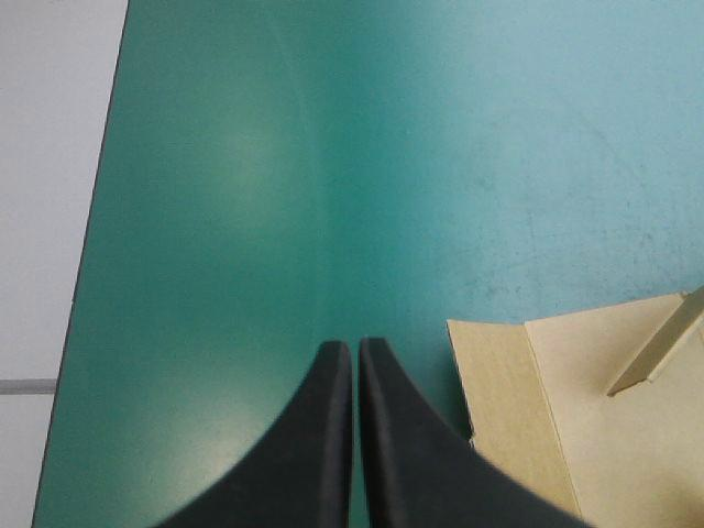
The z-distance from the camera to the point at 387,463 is 7.2 centimeters.
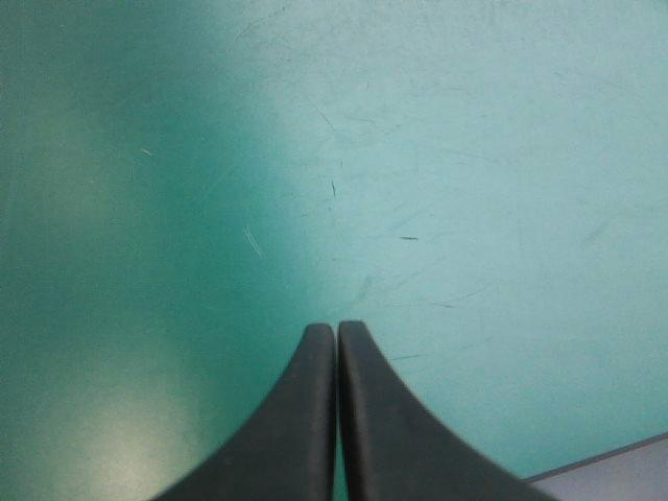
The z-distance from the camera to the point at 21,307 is 28.1 centimeters.
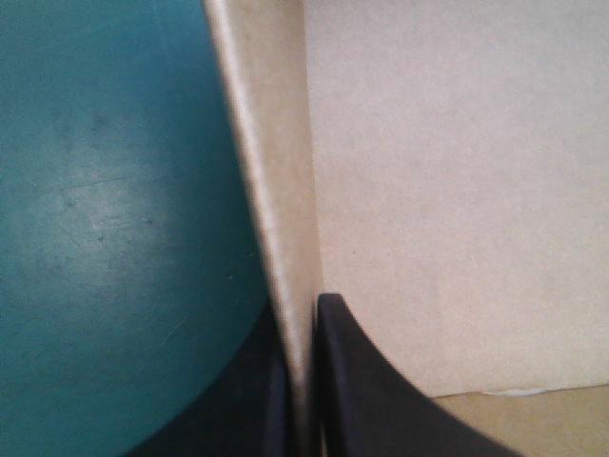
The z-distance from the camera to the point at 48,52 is 17.5 centimeters.
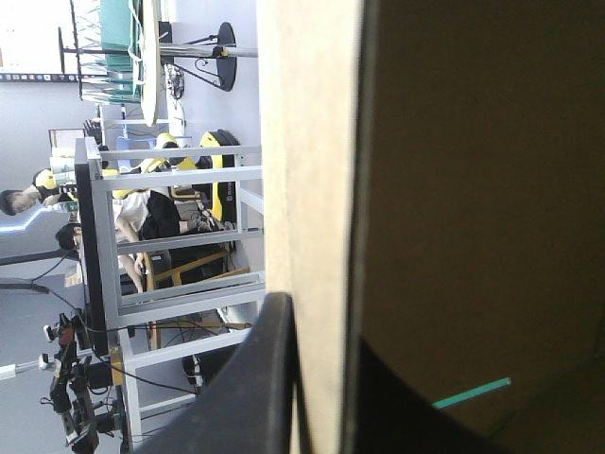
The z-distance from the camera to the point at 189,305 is 213.8 centimeters.
